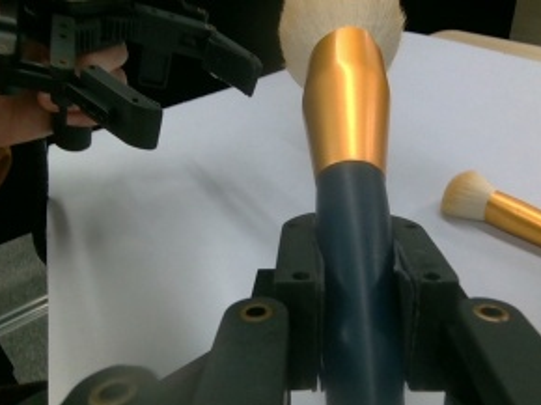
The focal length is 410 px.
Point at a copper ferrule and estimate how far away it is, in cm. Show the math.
Position in the image: (512, 215)
Opposite edges: (521, 236), (534, 207)
Apparent size = √((534 - 521)² + (236 - 207)²) = 32 px
Physical size ≈ 1.8 cm
Distance = focal length · physical size / apparent size = 410 · 1.8 / 32 = 23.1 cm
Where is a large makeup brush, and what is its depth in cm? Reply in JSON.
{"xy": [474, 200], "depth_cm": 24.2}
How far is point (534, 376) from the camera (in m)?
0.054
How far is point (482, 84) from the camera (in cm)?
40.8
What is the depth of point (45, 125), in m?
0.264
